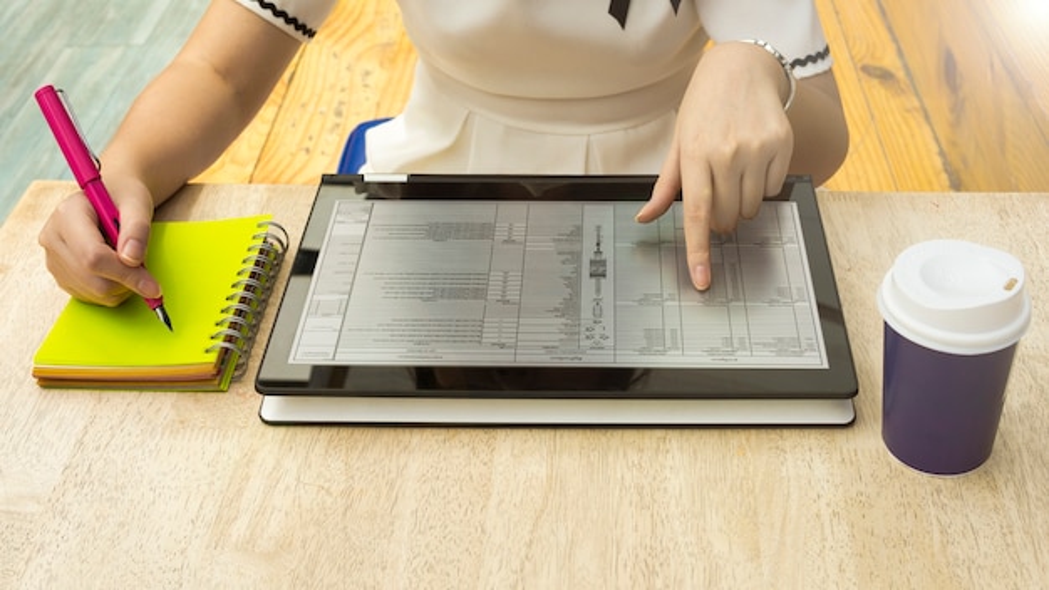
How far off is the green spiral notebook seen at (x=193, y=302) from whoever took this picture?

Seen from the camera, the green spiral notebook seen at (x=193, y=302) lies at a depth of 100.8 cm.

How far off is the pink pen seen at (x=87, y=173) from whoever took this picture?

Seen from the camera, the pink pen seen at (x=87, y=173) lies at a depth of 102.0 cm.

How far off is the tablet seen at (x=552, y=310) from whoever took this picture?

Seen from the camera, the tablet seen at (x=552, y=310) lies at a depth of 96.0 cm.

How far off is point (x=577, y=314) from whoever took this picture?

Seen from the camera, point (x=577, y=314) lies at a depth of 95.8 cm.

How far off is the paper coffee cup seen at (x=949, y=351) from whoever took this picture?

Seen from the camera, the paper coffee cup seen at (x=949, y=351) lies at a depth of 82.6 cm.

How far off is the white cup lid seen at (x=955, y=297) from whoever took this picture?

Seen from the camera, the white cup lid seen at (x=955, y=297) lies at a depth of 81.9 cm.

